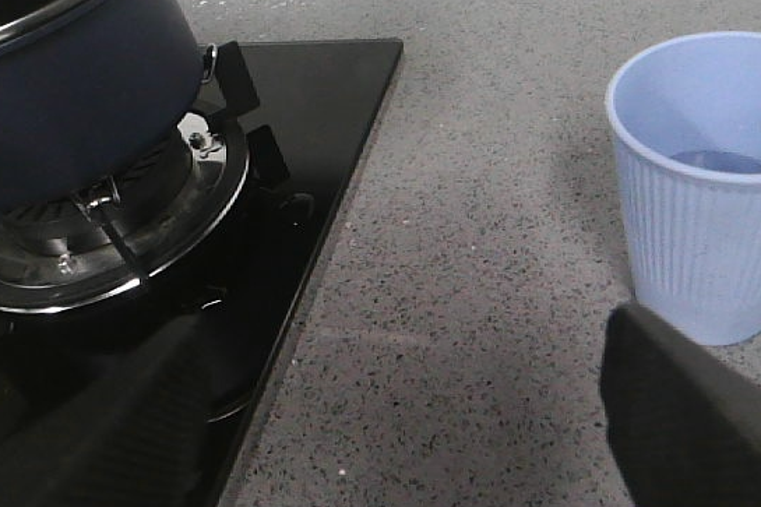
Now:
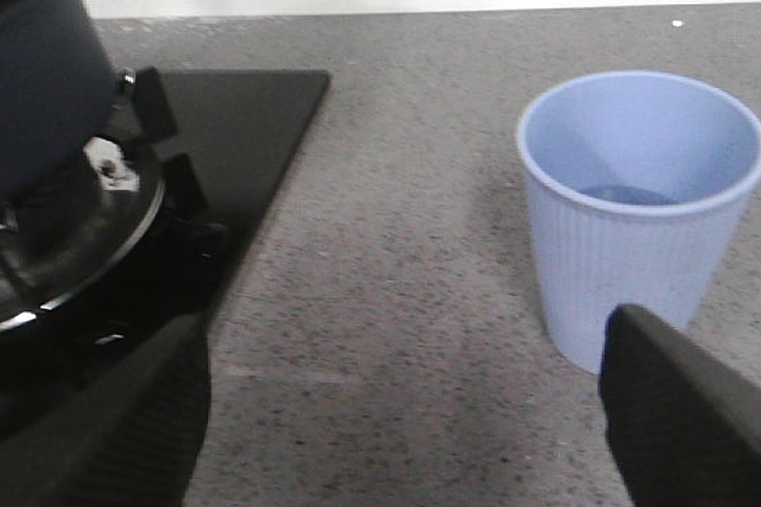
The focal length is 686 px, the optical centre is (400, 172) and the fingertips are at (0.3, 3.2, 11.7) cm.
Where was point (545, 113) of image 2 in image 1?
[633, 79]
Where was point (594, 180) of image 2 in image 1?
[687, 147]
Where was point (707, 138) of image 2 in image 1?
out of view
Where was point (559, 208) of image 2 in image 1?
[649, 175]
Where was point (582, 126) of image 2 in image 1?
[673, 91]
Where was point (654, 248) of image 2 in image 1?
[751, 216]
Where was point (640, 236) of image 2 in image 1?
[736, 204]
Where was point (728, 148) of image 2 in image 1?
out of view
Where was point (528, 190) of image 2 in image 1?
[616, 157]
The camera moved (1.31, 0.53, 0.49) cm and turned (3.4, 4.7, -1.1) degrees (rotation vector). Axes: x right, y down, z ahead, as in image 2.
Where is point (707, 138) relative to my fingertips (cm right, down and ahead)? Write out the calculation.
Match in image 1: out of view, so can't triangulate
Depth: about 25.9 cm
Right of the camera = (x - centre x) * depth / focal length = (707 - 400) * 25.9 / 686 = 11.6 cm
Down from the camera = (y - centre y) * depth / focal length = (138 - 172) * 25.9 / 686 = -1.3 cm
From the fingertips = (right, down, depth) - fingertips = (11.6, -1.3, 25.9) - (0.3, 3.2, 11.7) = (11.3, -4.5, 14.2) cm
Would the fingertips close on that exact spot? no
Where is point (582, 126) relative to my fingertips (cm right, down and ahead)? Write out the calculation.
Match in image 1: (673, 91)
Lens distortion: small
Corrected for the turn = (673, 91) rotated by (-3.4, -4.7, 1.1) degrees = (610, 138)
Shift in x = 610 - 582 = 28 px
Pixels from centre = 610 - 400 = 210 px
Depth = (focal length * move right - pixels from centre * move ahead) / shift = (686 * 1.31 - 210 * 0.49) / 28 = (898.66 - 102.9) / 28 = 795.76 / 28 = 28.4 cm
Right of the camera = (x - centre x) * depth / focal length = (582 - 400) * 28.4 / 686 = 7.5 cm
Down from the camera = (y - centre y) * depth / focal length = (126 - 172) * 28.4 / 686 = -1.9 cm
From the fingertips = (right, down, depth) - fingertips = (7.5, -1.9, 28.4) - (0.3, 3.2, 11.7) = (7.2, -5.1, 16.7) cm
Would the fingertips close on that exact spot? no
